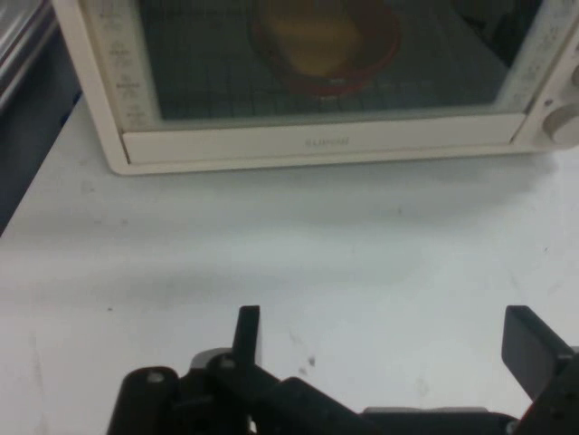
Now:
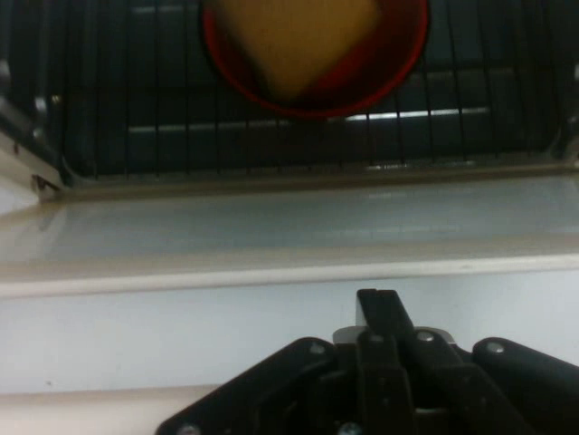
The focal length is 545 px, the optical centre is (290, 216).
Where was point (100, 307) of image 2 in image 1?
[156, 247]
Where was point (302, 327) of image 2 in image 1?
[325, 257]
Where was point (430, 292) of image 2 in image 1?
[423, 231]
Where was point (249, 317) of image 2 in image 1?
[281, 251]
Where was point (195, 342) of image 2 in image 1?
[237, 269]
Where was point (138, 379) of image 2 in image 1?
[190, 298]
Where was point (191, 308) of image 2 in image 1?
[232, 246]
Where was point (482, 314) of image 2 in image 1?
[466, 244]
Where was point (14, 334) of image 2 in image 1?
[79, 268]
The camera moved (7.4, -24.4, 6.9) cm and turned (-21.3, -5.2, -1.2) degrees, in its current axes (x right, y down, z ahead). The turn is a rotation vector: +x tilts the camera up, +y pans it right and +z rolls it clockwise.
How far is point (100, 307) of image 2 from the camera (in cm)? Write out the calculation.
Match in image 1: (156, 247)
Lens distortion: small
Corrected for the turn = (156, 247) rotated by (21.3, 5.2, 1.2) degrees = (204, 37)
Disparity in y = 37 − 307 = -270 px
Pixels from centre = 37 − 216 = -179 px
Depth = (focal length × move down − pixels from centre × move ahead) ÷ disparity = (545 × (-24.4) − (-179) × 6.9) ÷ (-270) = (-13298 − (-1235.1)) ÷ (-270) = -12062.9 ÷ (-270) = 44.7 cm
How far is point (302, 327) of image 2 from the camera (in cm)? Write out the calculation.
Match in image 1: (325, 257)
Lens distortion: small
Corrected for the turn = (325, 257) rotated by (21.3, 5.2, 1.2) degrees = (380, 50)
Disparity in y = 50 − 327 = -277 px
Pixels from centre = 50 − 216 = -166 px
Depth = (focal length × move down − pixels from centre × move ahead) ÷ disparity = (545 × (-24.4) − (-166) × 6.9) ÷ (-277) = (-13298 − (-1145.4)) ÷ (-277) = -12152.6 ÷ (-277) = 43.9 cm
